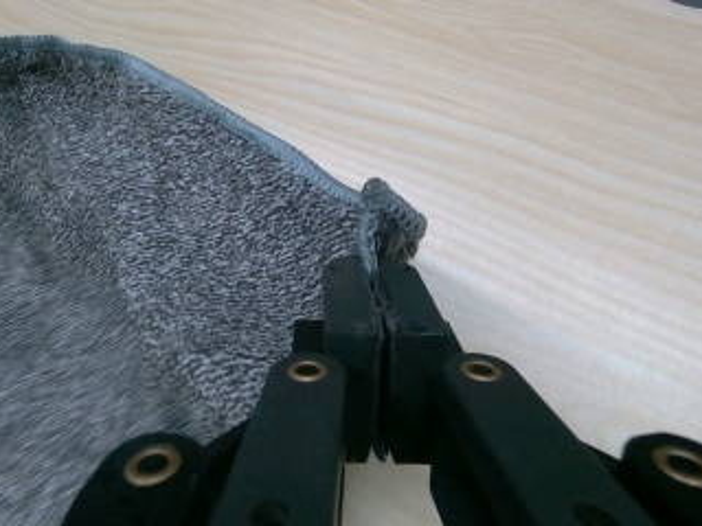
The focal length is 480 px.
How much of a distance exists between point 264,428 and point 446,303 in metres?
0.14

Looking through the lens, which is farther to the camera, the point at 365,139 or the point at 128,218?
the point at 365,139

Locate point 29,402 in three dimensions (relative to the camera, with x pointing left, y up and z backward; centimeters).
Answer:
(13.3, -5.8, -18.9)

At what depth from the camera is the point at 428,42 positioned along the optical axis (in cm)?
27.1

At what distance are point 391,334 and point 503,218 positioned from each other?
5.73 inches

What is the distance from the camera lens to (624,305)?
18.8cm

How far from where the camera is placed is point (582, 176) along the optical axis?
0.22 metres

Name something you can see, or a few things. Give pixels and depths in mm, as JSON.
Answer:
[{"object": "towel", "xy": [99, 239], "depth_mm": 200}]

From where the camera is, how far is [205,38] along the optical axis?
29.4 centimetres

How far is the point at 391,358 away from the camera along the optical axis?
82 mm

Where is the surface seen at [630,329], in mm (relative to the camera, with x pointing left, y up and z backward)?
(-104, -25, -184)

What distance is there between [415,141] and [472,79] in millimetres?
51

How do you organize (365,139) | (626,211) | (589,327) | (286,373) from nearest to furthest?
(286,373)
(589,327)
(626,211)
(365,139)

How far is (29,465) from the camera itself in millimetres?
175

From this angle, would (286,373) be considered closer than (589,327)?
Yes

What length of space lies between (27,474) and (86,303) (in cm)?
7.0

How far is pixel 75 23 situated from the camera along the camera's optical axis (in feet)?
1.04

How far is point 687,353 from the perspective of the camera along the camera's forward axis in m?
0.18
